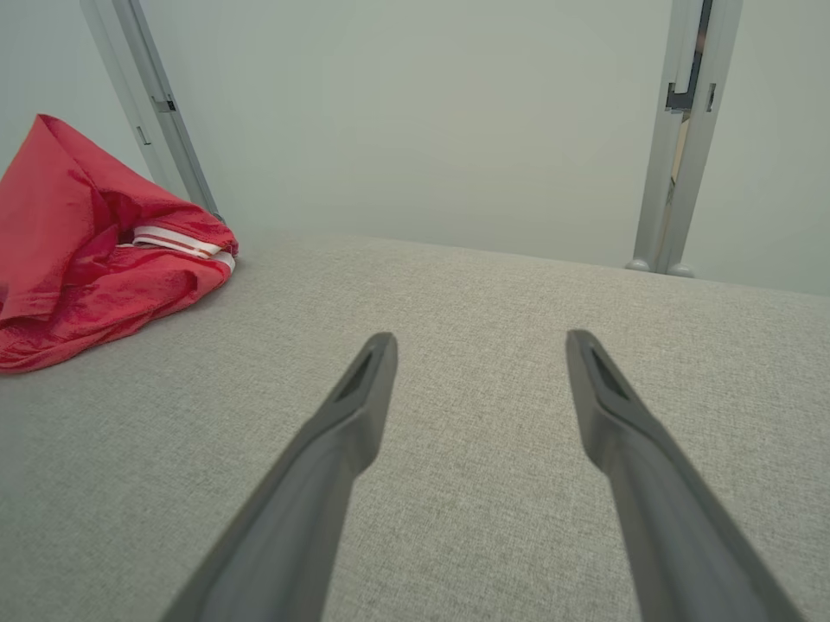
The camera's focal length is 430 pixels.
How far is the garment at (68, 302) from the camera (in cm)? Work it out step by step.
Physical size ~ 19.7 cm
Edge pixels: (27, 372), (144, 178)
Size in the image = sqrt((144 - 27)**2 + (372 - 178)**2) = 227 px
Distance = focal length * physical size / size in the image = 430 * 19.7 / 227 = 37.3 cm
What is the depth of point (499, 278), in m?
0.413
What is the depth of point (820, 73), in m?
0.499
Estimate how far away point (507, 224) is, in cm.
76.0
